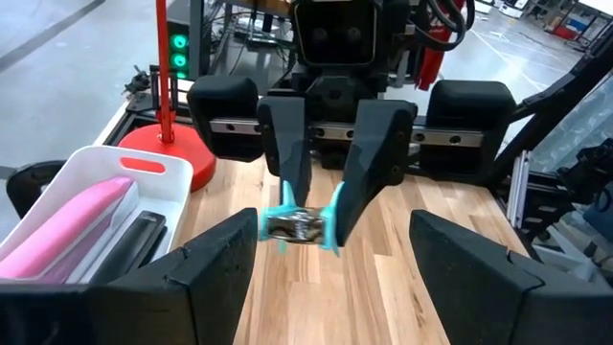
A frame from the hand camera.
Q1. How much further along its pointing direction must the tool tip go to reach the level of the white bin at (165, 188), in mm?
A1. About 297 millimetres.

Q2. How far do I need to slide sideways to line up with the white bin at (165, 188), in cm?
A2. Left by 20.9 centimetres.

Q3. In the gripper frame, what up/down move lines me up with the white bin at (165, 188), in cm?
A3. Down by 10.7 centimetres.

